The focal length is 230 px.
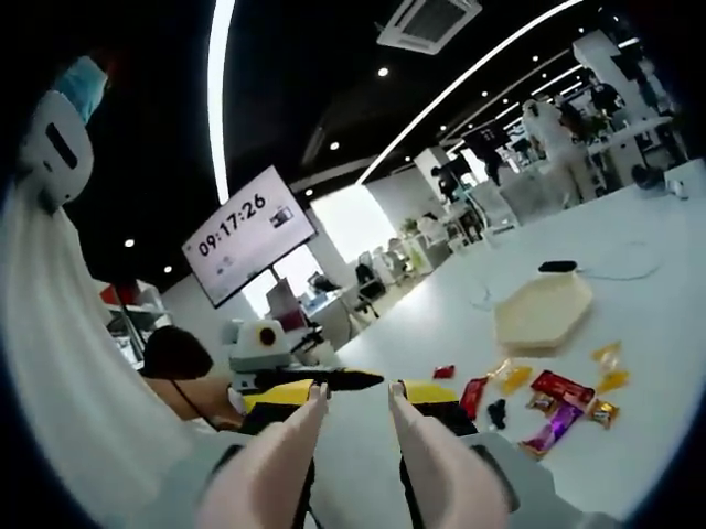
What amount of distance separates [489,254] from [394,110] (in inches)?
157.86

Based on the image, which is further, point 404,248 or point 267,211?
point 404,248

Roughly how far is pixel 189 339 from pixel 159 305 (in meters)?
2.87

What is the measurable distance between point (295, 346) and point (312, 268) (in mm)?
4312

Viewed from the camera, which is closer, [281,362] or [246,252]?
[281,362]

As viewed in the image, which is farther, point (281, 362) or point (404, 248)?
point (404, 248)

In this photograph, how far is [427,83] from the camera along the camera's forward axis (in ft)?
9.73

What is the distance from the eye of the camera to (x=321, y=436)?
1.277ft

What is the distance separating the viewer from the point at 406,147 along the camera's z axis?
542.5cm

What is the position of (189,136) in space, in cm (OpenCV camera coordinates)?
(-183.4, -149.0, 171.8)

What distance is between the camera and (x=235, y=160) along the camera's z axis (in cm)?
273.8

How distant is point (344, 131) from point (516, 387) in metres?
4.30

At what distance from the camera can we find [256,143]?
2.70 metres

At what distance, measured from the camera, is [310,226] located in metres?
0.88

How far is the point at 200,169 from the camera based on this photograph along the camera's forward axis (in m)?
2.31

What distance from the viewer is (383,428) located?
0.34 metres

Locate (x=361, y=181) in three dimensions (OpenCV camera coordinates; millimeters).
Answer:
(96, -2339, 5668)
